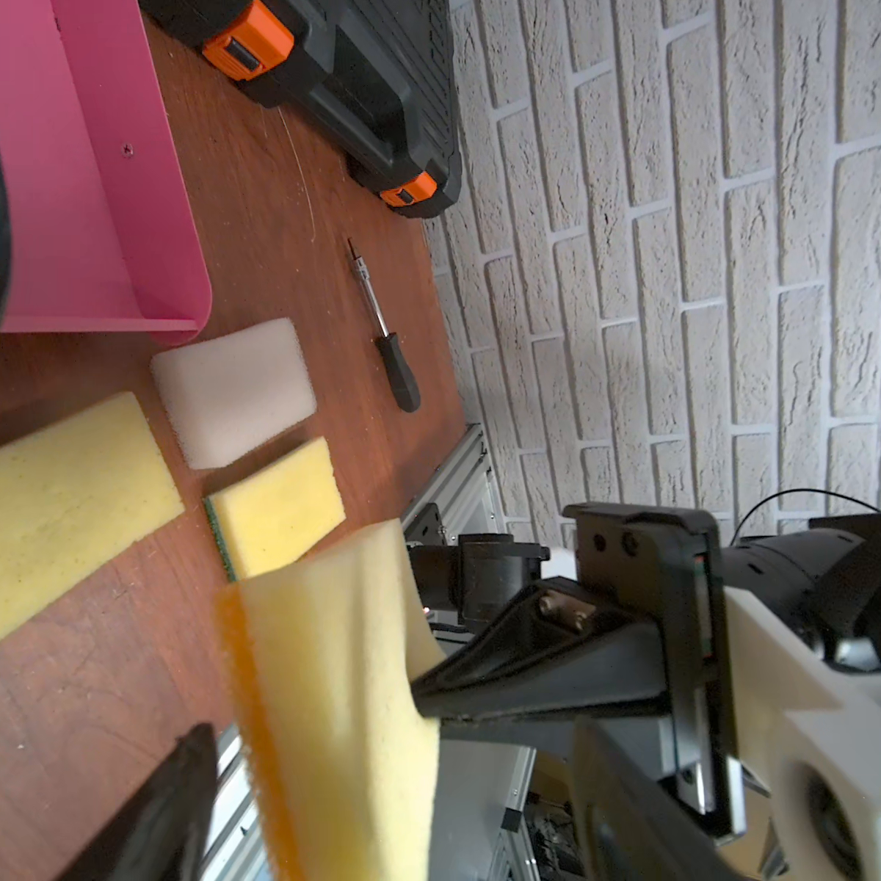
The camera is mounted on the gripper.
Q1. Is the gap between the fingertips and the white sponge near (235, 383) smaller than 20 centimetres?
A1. no

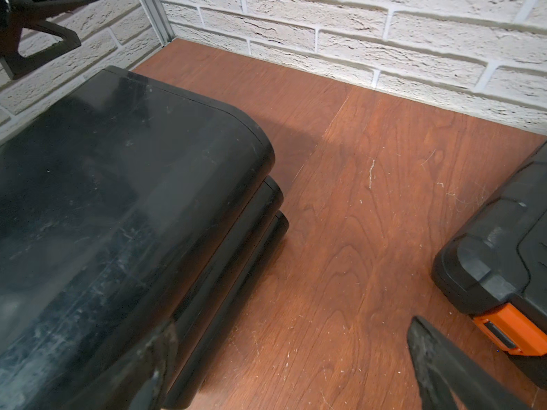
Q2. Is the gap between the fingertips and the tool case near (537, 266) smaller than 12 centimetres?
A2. no

